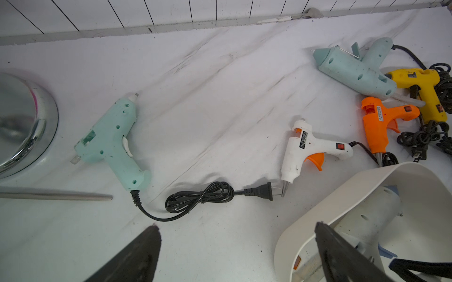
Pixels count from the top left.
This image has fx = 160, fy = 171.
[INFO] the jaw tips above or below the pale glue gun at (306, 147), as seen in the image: below
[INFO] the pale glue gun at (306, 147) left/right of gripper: right
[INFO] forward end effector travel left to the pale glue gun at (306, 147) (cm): 16.7
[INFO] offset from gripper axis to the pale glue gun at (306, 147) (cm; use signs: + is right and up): (12.3, -3.9)
